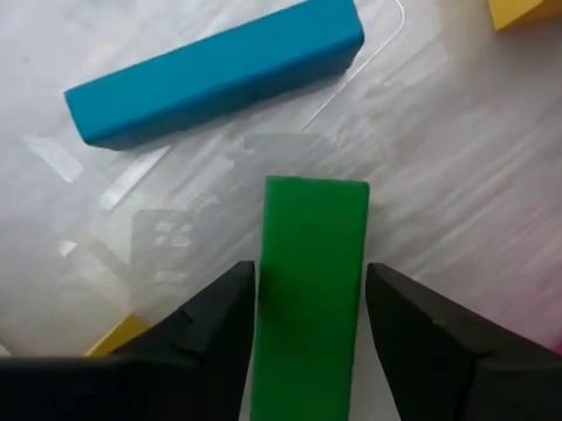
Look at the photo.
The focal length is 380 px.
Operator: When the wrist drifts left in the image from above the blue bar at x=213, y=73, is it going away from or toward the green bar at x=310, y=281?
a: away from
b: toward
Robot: a: away from
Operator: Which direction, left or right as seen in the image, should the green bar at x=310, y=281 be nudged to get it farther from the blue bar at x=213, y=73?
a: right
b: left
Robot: a: right
